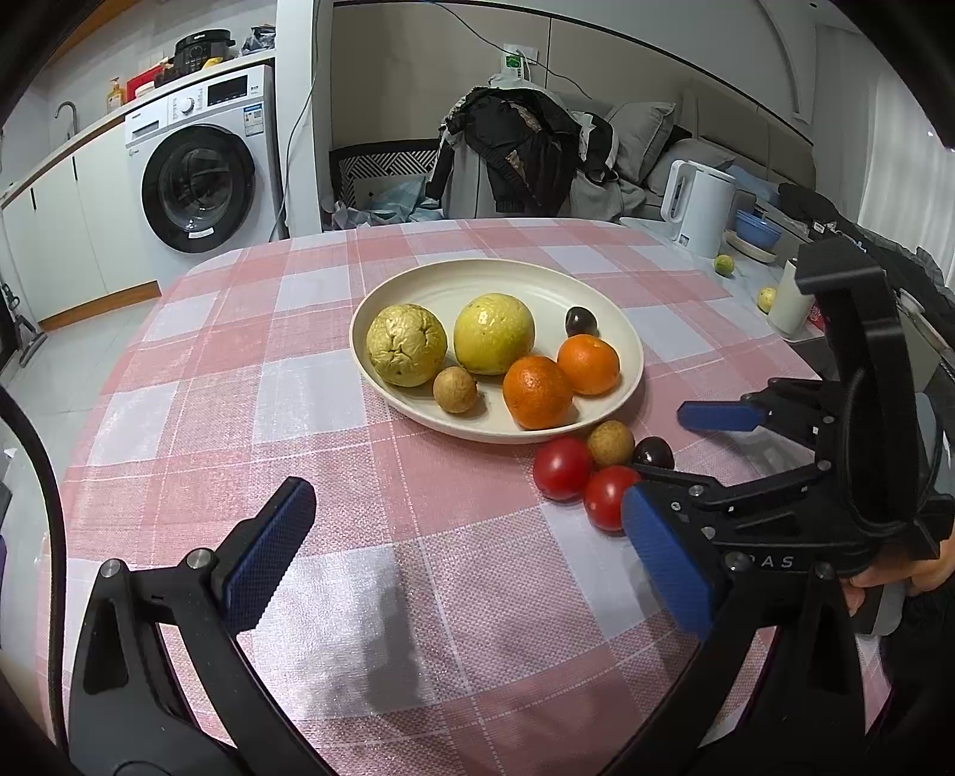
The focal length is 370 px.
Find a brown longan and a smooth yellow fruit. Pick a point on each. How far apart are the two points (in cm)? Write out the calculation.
Brown longan: at (455, 390), depth ≈ 19.5 cm
Smooth yellow fruit: at (493, 333), depth ≈ 20.4 cm
Difference in the image plane ≈ 3.7 cm
Depth difference = 20.4 - 19.5 = 0.9 cm
Total distance = √(difference in the image plane² + depth difference²) = √(3.7² + 0.9²) = 3.8 cm
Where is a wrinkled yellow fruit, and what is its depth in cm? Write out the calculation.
Location: (406, 345)
Edge pixels: (406, 304), (406, 387)
Size in pixels = 387 - 304 = 83 px
Real size ≈ 4.7 cm
Depth = focal length × real size / size in pixels = 370 × 4.7 / 83 = 21.0 cm
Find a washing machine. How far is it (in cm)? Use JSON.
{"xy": [197, 168], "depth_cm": 96.3}
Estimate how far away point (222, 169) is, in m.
0.975
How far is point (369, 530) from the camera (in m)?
0.155
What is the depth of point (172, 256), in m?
1.001
